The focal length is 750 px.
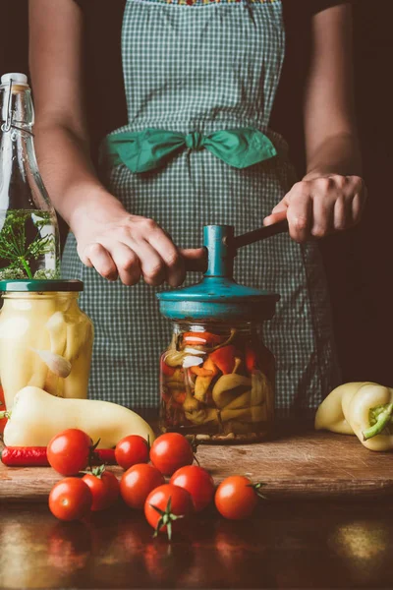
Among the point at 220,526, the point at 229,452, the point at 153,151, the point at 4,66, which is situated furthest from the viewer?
the point at 4,66

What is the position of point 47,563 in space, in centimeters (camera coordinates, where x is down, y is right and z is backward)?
(24, -13, -67)

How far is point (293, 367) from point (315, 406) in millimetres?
102

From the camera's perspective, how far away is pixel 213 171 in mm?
1639

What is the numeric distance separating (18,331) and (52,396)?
0.37 ft

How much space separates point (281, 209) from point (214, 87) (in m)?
0.51

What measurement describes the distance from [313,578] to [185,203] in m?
1.10

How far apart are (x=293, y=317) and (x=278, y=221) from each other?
484 millimetres

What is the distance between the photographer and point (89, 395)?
162cm

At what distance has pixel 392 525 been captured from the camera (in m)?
0.79

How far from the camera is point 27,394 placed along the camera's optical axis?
997 mm

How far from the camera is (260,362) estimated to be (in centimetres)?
107

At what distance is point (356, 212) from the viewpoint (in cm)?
135

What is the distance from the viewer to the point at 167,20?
167cm

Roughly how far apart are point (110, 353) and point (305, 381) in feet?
1.41

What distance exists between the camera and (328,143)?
1.67 m

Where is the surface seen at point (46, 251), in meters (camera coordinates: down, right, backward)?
(-0.07, -0.25, -1.24)

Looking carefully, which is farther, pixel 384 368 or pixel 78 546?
pixel 384 368

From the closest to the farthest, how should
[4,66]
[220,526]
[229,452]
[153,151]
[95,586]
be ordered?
1. [95,586]
2. [220,526]
3. [229,452]
4. [153,151]
5. [4,66]

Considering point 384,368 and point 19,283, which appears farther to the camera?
point 384,368

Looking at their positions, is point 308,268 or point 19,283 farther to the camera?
point 308,268

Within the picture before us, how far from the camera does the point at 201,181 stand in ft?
5.38

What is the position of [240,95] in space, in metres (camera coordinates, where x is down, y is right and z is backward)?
(-0.45, 0.10, -1.68)
